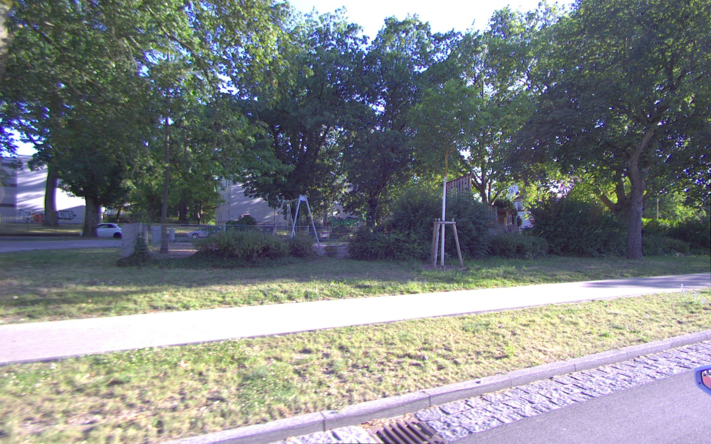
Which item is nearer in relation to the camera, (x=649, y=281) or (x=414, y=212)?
(x=649, y=281)

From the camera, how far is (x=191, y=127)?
8329mm

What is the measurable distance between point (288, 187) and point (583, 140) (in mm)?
20188

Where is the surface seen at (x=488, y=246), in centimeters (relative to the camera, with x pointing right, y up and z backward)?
(517, -83, -1446)

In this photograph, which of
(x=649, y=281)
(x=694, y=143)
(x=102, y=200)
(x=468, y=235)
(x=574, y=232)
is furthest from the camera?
(x=102, y=200)

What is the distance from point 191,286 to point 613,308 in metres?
7.60

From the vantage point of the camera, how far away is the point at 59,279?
22.0 feet

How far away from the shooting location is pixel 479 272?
9442 mm

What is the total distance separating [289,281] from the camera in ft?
24.3

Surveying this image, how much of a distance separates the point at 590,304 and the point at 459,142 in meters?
5.92

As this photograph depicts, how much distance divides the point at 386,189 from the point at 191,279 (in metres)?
29.4

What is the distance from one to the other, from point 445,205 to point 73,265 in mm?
10468

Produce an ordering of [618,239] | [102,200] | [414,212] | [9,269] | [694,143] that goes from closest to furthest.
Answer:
[9,269] → [414,212] → [618,239] → [694,143] → [102,200]

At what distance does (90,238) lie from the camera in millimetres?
22843

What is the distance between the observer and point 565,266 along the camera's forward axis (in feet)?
36.8

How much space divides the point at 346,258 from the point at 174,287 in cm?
531

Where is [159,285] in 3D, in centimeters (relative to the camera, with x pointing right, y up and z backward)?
(-364, -107, -668)

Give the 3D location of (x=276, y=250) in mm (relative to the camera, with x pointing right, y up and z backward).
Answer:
(-2380, -721, -10617)

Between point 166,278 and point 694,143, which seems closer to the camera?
point 166,278

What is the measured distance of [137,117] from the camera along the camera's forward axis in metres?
7.91

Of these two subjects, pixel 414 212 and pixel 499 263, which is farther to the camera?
pixel 414 212

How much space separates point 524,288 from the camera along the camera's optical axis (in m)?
7.89

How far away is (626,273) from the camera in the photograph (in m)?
10.8
